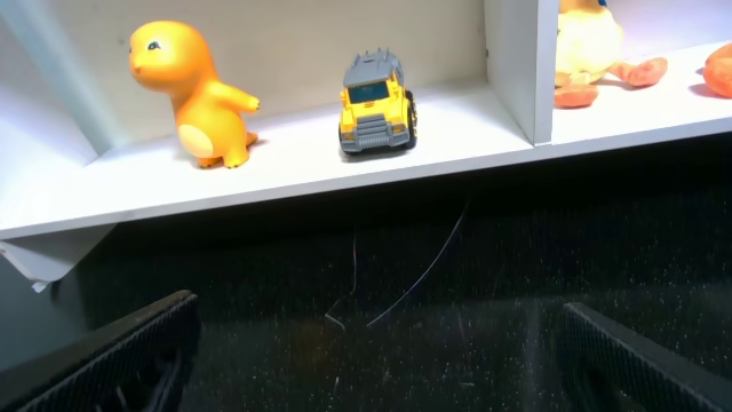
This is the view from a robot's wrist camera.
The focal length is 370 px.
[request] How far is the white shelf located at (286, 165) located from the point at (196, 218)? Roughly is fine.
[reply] approx 22 cm
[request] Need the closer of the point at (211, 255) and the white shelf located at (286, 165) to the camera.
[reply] The white shelf located at (286, 165) is the nearer one.
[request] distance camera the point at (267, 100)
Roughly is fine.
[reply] It's roughly 48 cm from the lens.
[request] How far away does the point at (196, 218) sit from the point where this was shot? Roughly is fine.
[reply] The depth is 49 cm.
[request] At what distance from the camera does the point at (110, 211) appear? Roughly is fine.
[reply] The camera is 35 cm from the point at (110, 211).
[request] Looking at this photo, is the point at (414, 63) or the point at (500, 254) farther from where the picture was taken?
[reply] Farther: the point at (414, 63)
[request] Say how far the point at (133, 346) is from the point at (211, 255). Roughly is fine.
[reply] About 36 cm.
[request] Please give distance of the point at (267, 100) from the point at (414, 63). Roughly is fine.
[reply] About 19 cm, straight-line.
